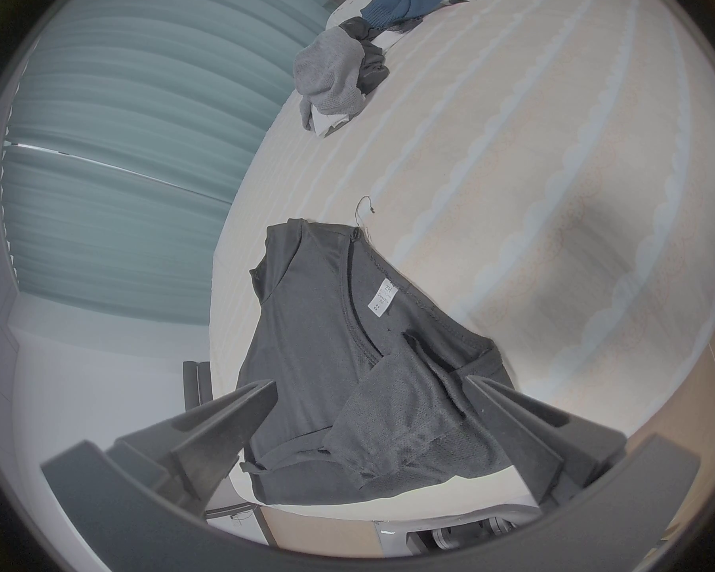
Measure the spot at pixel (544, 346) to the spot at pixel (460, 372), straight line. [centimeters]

5.8

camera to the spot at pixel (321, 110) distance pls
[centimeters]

29.3

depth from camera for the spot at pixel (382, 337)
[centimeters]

18.7

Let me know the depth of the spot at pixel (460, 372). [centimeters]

12.4

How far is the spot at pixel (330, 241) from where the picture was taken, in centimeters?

25.3

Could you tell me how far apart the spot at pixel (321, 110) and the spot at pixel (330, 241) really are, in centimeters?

26.2

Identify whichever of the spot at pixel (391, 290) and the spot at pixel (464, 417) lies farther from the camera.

spot at pixel (391, 290)

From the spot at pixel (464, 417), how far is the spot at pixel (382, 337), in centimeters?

9.7

